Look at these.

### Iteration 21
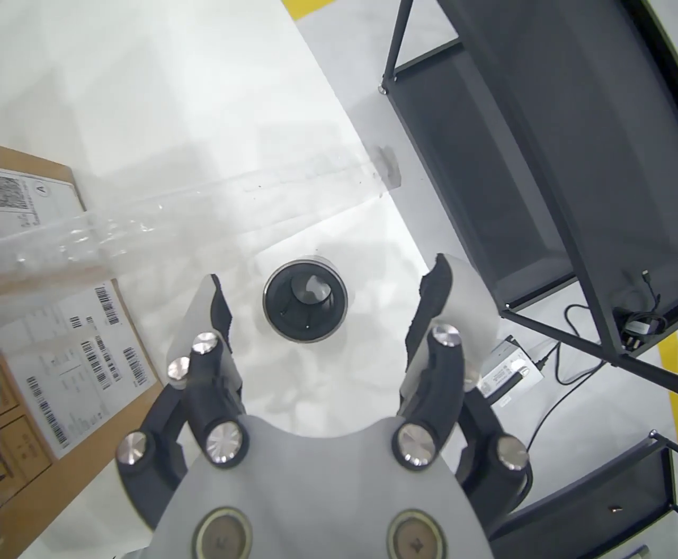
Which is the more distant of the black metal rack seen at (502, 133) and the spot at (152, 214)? The black metal rack seen at (502, 133)
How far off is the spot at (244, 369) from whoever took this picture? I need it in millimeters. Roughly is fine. 227 millimeters
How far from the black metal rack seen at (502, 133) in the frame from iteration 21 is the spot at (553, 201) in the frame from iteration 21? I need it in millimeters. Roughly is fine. 473 millimeters

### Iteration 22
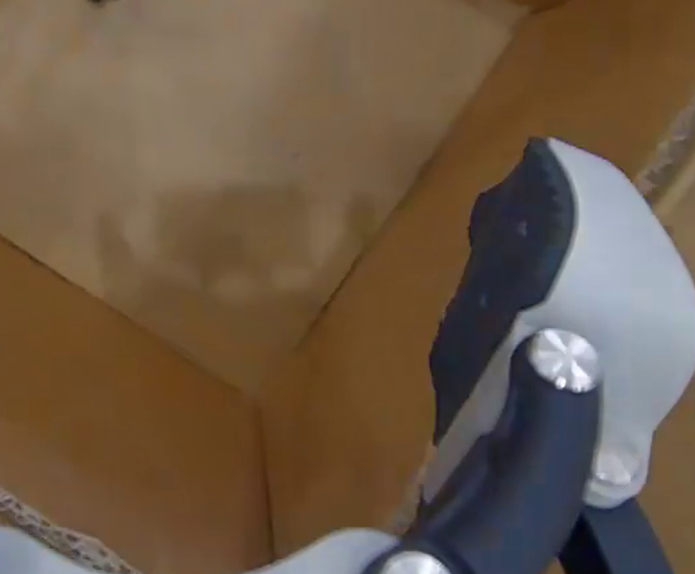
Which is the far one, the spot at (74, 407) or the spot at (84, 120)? The spot at (84, 120)
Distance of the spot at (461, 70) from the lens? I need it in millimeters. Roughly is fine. 294 millimeters
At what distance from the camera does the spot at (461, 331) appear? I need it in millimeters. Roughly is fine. 104 millimeters
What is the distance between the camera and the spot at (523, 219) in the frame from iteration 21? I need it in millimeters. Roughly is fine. 743 millimeters

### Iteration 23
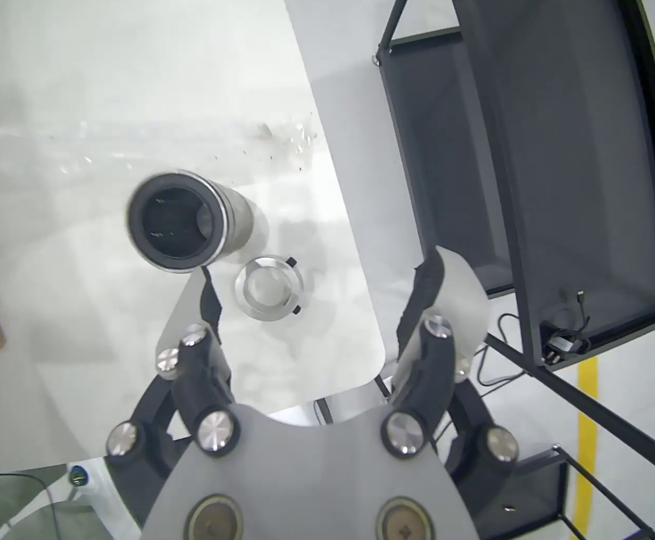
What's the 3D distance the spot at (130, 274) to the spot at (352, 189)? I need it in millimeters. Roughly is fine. 689 millimeters
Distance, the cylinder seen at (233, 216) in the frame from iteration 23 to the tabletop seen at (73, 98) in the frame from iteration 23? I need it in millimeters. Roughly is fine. 165 millimeters
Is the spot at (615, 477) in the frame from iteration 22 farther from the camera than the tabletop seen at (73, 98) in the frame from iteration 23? No

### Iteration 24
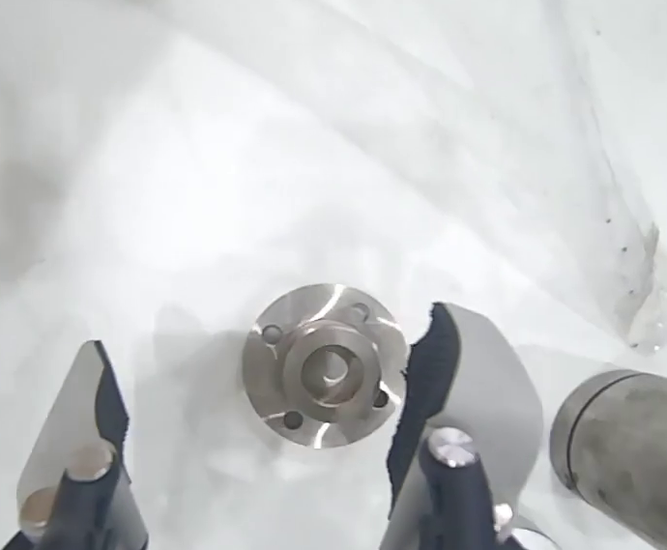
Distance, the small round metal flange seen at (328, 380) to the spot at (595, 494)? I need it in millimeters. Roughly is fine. 100 millimeters
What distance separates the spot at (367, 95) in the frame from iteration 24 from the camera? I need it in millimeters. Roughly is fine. 167 millimeters

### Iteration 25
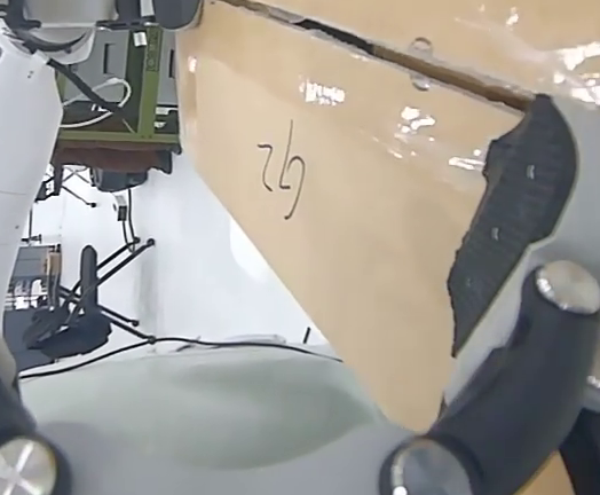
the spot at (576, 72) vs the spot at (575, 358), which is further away The spot at (576, 72)
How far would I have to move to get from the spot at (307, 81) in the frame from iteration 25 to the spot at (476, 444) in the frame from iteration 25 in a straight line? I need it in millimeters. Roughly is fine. 170 millimeters
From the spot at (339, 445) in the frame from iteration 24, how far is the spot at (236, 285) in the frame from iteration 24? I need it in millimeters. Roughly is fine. 67 millimeters
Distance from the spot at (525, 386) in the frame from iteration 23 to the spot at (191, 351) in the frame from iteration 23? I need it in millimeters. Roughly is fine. 1241 millimeters
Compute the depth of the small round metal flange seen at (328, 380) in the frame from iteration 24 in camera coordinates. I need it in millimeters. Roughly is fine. 156 millimeters
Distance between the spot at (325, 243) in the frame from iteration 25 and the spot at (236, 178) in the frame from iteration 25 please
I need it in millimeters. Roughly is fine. 97 millimeters
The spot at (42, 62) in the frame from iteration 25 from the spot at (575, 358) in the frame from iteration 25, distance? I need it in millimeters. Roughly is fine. 432 millimeters
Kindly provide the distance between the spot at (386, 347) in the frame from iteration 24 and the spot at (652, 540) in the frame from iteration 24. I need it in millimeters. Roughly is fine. 100 millimeters
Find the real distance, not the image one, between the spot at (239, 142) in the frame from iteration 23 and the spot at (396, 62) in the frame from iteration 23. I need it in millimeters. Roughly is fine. 761 millimeters
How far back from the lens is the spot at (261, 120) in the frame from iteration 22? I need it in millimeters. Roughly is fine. 285 millimeters
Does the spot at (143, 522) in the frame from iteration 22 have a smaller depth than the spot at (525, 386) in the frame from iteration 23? Yes
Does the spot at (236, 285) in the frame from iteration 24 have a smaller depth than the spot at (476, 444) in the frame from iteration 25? No
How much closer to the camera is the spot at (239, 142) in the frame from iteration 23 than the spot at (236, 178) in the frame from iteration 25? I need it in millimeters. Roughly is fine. 119 millimeters
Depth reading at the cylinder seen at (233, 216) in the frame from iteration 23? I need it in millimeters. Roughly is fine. 132 millimeters
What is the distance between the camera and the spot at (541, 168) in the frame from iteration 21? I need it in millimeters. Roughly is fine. 388 millimeters
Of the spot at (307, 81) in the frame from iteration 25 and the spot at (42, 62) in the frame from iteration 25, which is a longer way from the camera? The spot at (42, 62) in the frame from iteration 25
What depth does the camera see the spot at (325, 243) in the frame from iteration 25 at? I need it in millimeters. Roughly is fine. 212 millimeters
